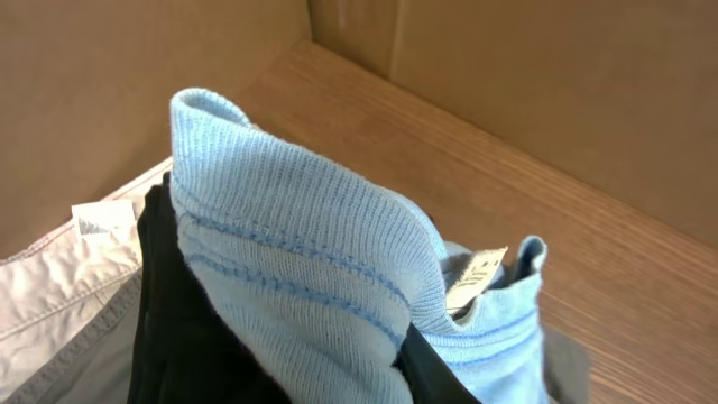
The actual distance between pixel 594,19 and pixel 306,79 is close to 26.8 centimetres.
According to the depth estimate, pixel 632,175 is 31.9 centimetres from the camera.
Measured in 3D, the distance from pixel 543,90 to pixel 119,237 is 34.7 centimetres.
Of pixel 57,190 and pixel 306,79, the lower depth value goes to pixel 57,190.
